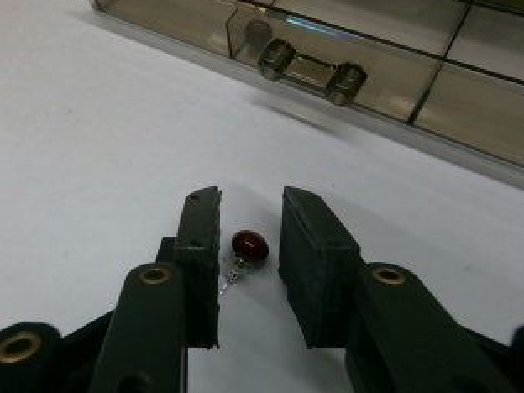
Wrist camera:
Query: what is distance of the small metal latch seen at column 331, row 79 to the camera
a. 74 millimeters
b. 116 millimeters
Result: b
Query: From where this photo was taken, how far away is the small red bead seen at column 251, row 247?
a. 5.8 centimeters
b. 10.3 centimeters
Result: b
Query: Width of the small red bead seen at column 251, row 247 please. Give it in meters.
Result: 0.011 meters
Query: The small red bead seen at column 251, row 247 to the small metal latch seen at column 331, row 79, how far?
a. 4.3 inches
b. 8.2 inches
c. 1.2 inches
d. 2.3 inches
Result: d
